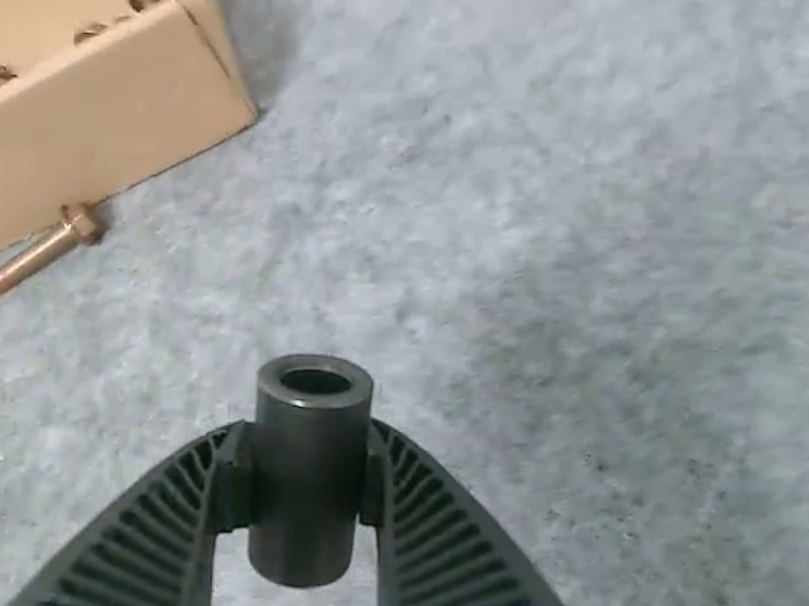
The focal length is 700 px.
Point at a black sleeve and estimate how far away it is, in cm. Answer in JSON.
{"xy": [312, 496], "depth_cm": 11.8}
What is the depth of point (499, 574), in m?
0.091
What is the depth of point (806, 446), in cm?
19.7
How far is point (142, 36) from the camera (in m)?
0.251
